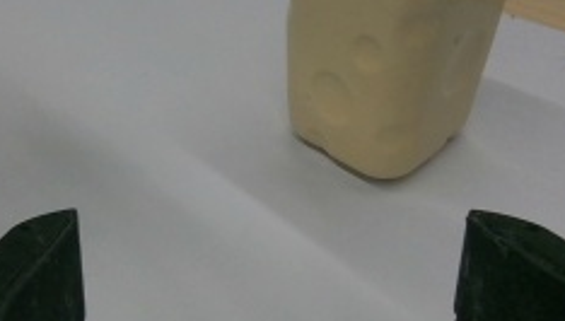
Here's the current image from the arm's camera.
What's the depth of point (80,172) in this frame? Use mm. Roughly 300 mm.
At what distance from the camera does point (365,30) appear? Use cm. Maybe 23.1 cm.
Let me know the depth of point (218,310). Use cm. Close to 23.1 cm.
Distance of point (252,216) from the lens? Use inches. 10.7 in or so.
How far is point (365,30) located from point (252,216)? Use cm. The distance is about 10.6 cm.
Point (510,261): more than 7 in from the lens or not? no
